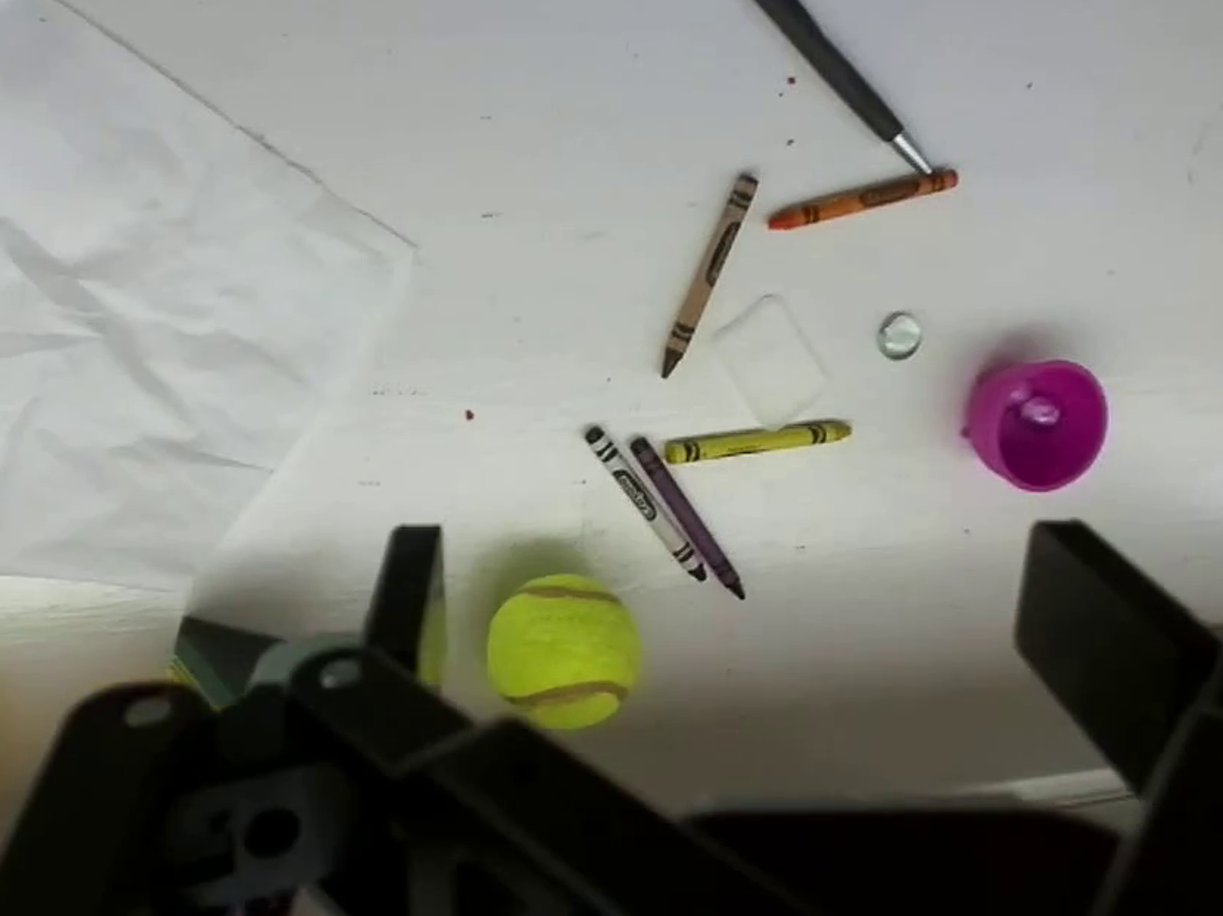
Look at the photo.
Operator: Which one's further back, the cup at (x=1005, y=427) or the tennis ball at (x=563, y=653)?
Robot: The cup.
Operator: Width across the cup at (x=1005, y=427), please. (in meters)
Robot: Around 0.063 meters.
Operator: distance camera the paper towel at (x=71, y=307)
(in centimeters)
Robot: Around 40.7 centimeters.
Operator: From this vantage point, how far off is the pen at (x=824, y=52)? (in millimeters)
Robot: Around 451 millimeters.
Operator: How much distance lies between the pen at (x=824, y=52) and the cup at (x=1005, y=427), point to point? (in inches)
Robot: Around 7.8 inches.
